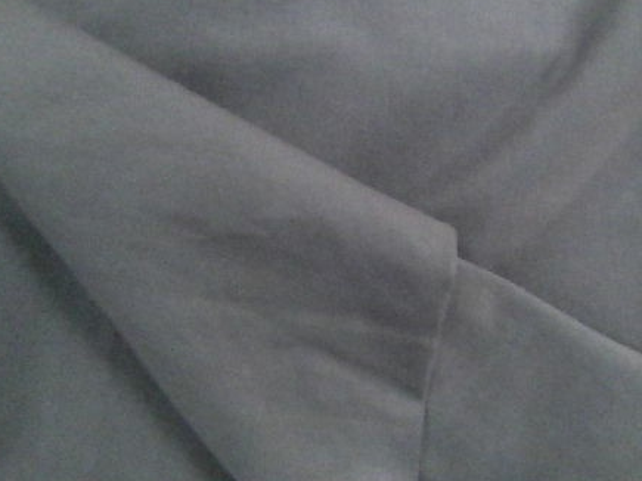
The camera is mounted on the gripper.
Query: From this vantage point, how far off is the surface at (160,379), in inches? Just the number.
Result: 6.8
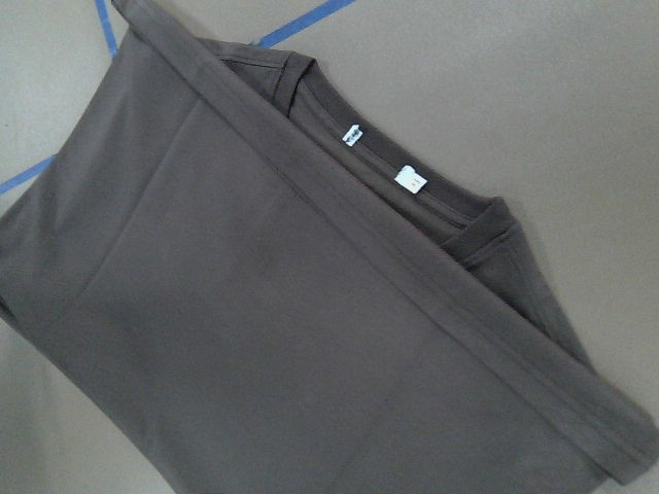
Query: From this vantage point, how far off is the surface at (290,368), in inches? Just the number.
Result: 14.0
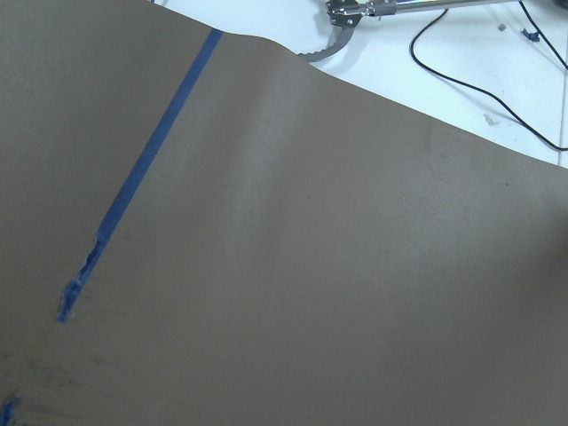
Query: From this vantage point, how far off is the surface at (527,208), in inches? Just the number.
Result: 13.6
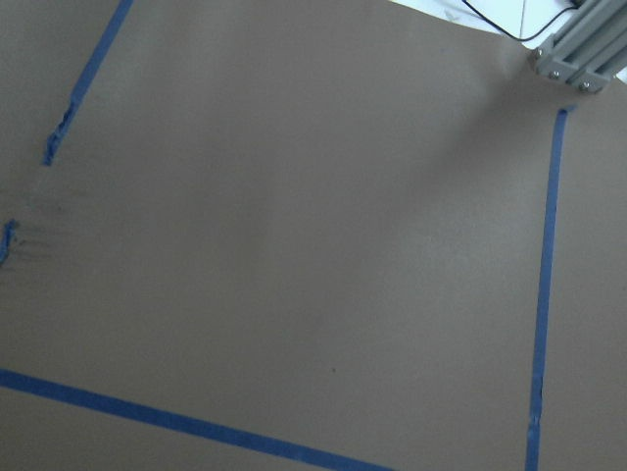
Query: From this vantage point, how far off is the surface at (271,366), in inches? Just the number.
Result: 12.5
